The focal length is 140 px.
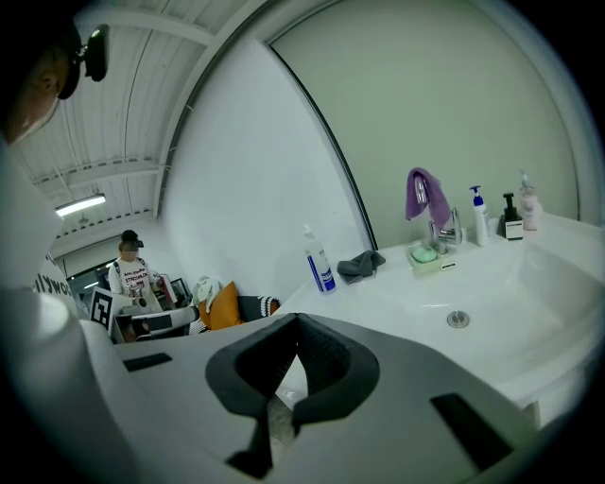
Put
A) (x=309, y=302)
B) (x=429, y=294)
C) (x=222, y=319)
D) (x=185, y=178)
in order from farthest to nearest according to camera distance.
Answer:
1. (x=185, y=178)
2. (x=222, y=319)
3. (x=309, y=302)
4. (x=429, y=294)

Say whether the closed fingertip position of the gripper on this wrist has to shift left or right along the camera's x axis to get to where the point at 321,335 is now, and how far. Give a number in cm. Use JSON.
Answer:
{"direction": "right", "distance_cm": 2.0}

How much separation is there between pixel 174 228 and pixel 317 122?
2.478m

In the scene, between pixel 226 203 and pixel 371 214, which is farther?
pixel 226 203

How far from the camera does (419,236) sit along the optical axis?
0.547 m

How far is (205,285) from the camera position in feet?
4.438

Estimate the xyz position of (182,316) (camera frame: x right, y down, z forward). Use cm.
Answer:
(-17.2, 10.5, 16.1)

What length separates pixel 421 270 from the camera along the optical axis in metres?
0.334

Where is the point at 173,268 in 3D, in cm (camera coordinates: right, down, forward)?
(-279.2, 53.8, 251.4)

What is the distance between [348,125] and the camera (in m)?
0.554

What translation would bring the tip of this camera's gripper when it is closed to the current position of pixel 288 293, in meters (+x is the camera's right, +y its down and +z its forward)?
(-0.062, 0.245, 0.734)

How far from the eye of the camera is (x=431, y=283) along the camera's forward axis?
0.295 metres

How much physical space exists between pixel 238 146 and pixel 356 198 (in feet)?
2.455

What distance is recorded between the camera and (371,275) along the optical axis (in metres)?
0.445

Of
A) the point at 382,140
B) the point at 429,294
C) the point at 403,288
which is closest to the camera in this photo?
the point at 429,294

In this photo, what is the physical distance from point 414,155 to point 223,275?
1597 mm

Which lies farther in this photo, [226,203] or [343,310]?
[226,203]

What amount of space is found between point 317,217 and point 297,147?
1.064 feet

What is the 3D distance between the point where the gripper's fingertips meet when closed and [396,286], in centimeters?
38.0

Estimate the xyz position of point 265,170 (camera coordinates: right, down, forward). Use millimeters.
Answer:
(-180, -380, 674)

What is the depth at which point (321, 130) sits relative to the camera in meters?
0.545

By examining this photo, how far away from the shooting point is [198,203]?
1.149m

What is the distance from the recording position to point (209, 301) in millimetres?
1223

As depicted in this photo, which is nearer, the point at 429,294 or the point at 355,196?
the point at 429,294

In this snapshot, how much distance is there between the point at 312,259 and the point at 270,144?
1.958ft

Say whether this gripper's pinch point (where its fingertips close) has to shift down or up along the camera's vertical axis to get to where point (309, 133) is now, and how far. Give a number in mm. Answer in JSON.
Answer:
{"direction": "up", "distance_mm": 517}

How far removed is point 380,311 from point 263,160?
79.8cm
